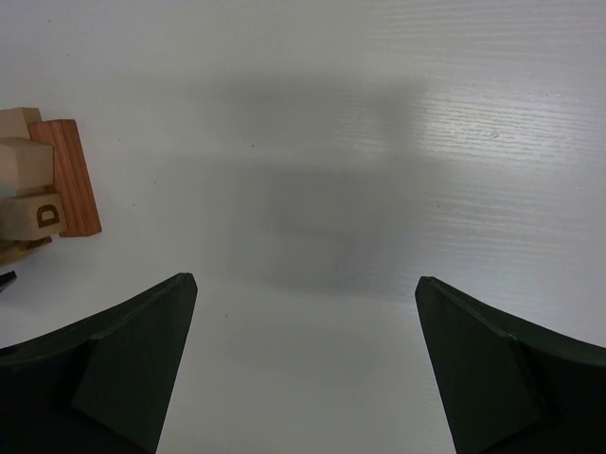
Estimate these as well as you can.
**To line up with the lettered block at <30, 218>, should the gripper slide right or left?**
left

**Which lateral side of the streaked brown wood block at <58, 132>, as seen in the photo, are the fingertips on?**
right

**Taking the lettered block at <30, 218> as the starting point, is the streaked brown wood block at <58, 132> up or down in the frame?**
up

